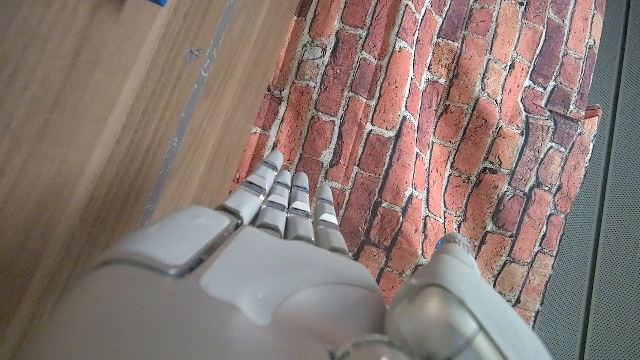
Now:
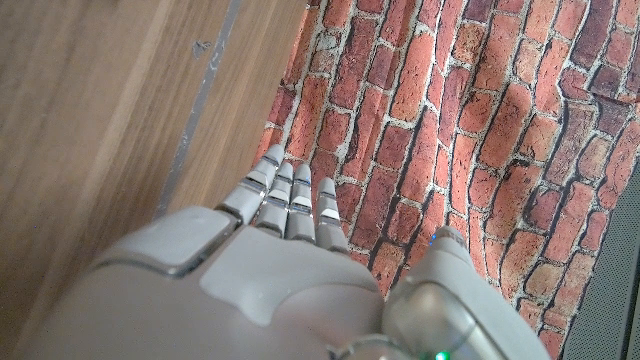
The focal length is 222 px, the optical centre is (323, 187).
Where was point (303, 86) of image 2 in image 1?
[289, 93]
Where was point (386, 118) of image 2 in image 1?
[368, 126]
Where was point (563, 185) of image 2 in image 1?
[526, 191]
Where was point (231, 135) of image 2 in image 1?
[218, 139]
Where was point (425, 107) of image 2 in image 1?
[404, 117]
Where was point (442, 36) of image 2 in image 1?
[419, 52]
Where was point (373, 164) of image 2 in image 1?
[356, 170]
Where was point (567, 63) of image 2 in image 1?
[527, 82]
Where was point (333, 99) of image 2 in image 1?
[318, 107]
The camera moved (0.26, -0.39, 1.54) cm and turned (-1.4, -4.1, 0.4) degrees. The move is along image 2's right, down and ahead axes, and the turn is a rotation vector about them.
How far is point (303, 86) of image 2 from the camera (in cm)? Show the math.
Match in image 1: (289, 93)
Lens distortion: small, but non-square pixels can throw off triangulation
Depth by eye ≈ 51.9 cm
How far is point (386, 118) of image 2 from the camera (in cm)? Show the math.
Match in image 1: (368, 126)
Lens distortion: small
With the camera's turn undone = (368, 126) rotated by (1.4, 4.1, -0.4) degrees = (385, 119)
Parallax in x = 385 − 386 = -1 px, too small to triangulate
Depth by eye ≈ 49.6 cm
